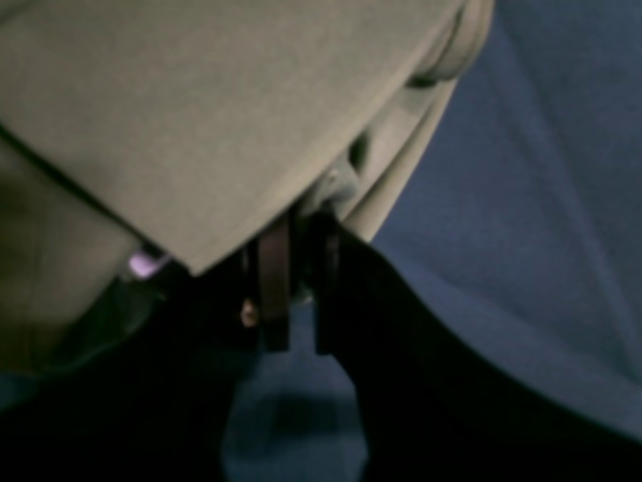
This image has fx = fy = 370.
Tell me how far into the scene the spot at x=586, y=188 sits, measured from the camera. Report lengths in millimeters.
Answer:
About 107 millimeters from the camera.
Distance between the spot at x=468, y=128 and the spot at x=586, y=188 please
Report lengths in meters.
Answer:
About 0.04 meters apart.
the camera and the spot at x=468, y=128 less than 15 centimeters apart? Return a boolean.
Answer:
true
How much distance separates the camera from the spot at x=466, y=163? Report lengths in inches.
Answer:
Looks like 4 inches.
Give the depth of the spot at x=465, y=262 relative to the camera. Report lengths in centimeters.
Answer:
Looks like 11 centimeters.
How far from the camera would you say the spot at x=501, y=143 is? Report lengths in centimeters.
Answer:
About 11 centimeters.
